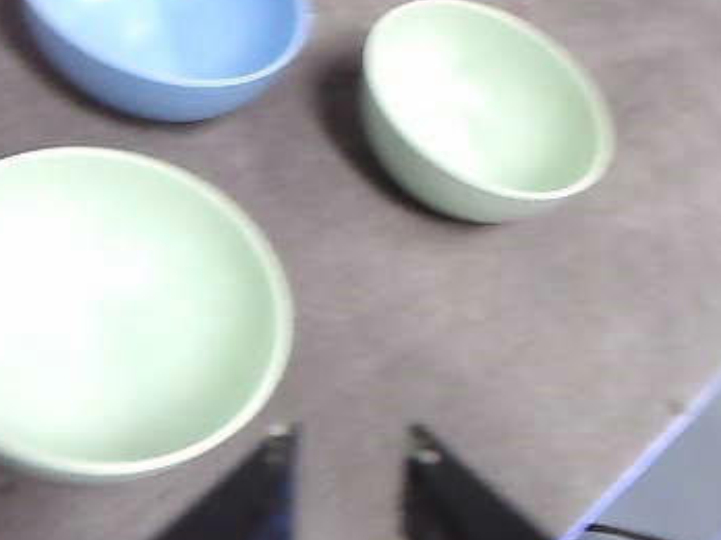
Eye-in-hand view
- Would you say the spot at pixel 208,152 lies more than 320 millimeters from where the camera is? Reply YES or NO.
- YES
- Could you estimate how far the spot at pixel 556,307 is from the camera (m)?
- Approximately 0.494 meters
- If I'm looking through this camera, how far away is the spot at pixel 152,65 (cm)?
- Approximately 48.2 centimeters
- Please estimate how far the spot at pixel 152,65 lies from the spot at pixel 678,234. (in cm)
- Approximately 31.8 centimeters
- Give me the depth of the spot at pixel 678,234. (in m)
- Approximately 0.562 meters
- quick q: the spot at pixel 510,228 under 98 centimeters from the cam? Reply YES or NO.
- YES
